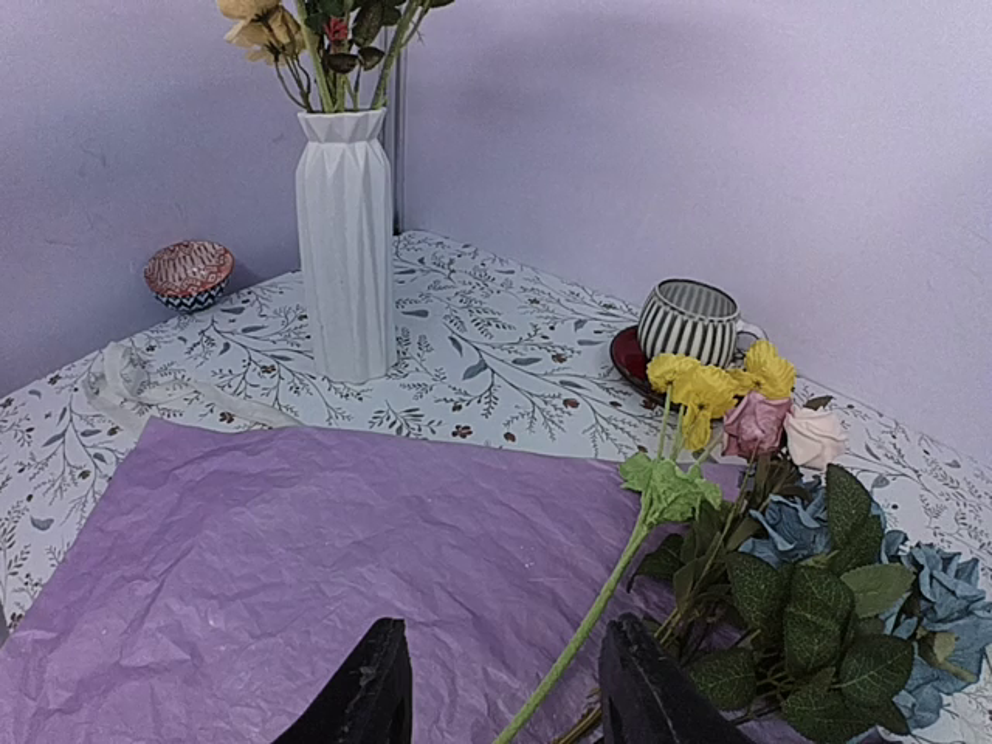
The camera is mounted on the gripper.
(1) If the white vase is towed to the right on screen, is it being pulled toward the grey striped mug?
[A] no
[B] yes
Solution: [B] yes
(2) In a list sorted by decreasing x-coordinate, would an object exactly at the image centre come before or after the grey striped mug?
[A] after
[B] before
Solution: [A] after
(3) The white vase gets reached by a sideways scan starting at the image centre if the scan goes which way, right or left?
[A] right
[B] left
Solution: [B] left
